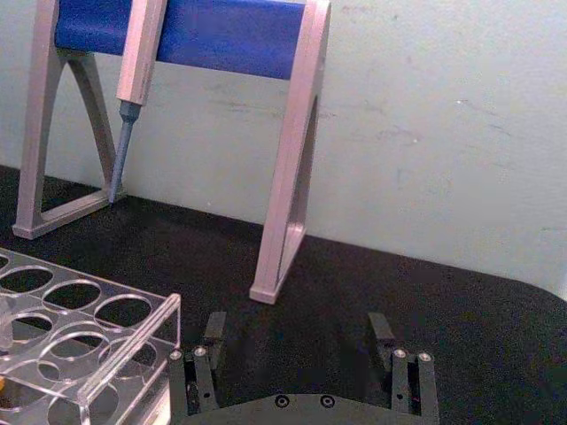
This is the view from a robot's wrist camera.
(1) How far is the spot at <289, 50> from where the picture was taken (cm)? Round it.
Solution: 31 cm
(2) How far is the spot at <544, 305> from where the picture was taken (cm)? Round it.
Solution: 40 cm
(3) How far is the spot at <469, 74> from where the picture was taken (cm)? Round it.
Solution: 39 cm
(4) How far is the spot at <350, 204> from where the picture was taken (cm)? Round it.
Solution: 47 cm
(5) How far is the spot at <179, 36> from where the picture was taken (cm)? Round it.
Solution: 33 cm
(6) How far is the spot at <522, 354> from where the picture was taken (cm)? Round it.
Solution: 32 cm
